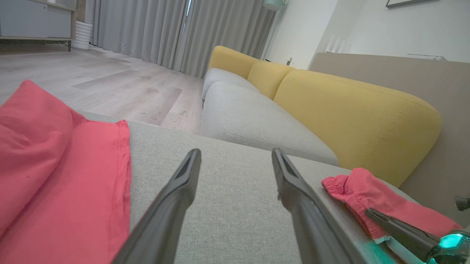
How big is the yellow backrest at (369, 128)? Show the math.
Actual size: about 110.7 cm
Edge pixels: (276, 94), (429, 150)
Apparent size = sqrt((429 - 276)^2 + (150 - 94)^2) = 163 px
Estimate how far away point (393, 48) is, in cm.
129.7
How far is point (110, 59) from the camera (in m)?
2.430
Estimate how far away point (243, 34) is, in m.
3.278
